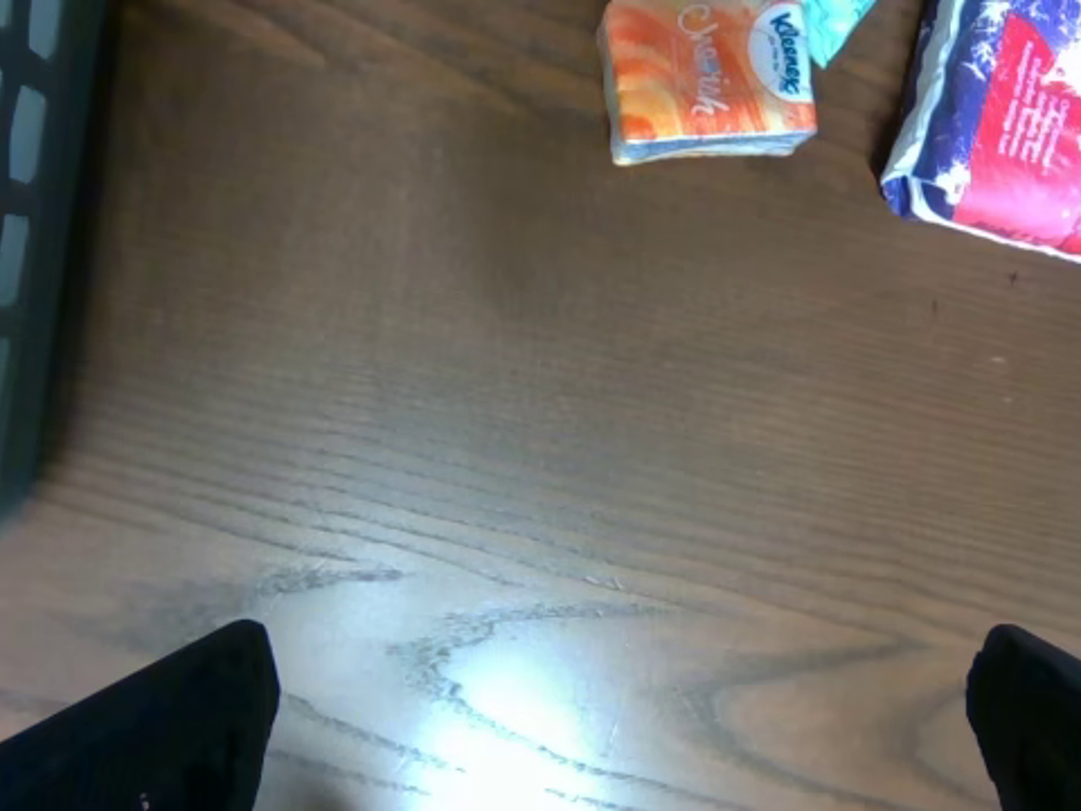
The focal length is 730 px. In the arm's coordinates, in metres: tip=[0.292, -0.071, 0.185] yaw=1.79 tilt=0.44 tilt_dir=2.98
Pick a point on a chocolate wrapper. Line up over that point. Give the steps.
Chocolate wrapper: at (1079, 149)
Spot straight below the gripper: (530, 467)
Error right in the picture ≈ 0.186 m
Error up in the picture ≈ 0.115 m
Picture right, in the arm's axes = (cos(yaw), sin(yaw)) = (cos(1.79), sin(1.79)) = (-0.217, 0.976)
Picture up, in the arm's axes = (-sin(yaw), cos(yaw)) = (-0.976, -0.217)
Move = error right × picture right + error up × picture up = 0.186 × (-0.217, 0.976) + 0.115 × (-0.976, -0.217) = (-0.153, 0.157) m
Target = tip + move = (0.292, -0.071) + (-0.153, 0.157) = (0.139, 0.086) m
Distance to move = √((-0.153)² + 0.157²) = 0.219 m
Lined up before moving (within 0.02 m)? 0.219 ≥ 0.02, so no
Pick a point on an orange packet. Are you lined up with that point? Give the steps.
Orange packet: at (706, 59)
Spot straight below the gripper: (530, 467)
Error right in the picture ≈ 0.058 m
Error up in the picture ≈ 0.145 m
Picture right, in the arm's axes = (cos(yaw), sin(yaw)) = (cos(1.79), sin(1.79)) = (-0.217, 0.976)
Picture up, in the arm's axes = (-sin(yaw), cos(yaw)) = (-0.976, -0.217)
Move = error right × picture right + error up × picture up = 0.058 × (-0.217, 0.976) + 0.145 × (-0.976, -0.217) = (-0.154, 0.025) m
Target = tip + move = (0.292, -0.071) + (-0.154, 0.025) = (0.138, -0.046) m
Distance to move = √((-0.154)² + 0.025²) = 0.156 m
Lined up (within 0.02 m)? 0.156 ≥ 0.02, so no
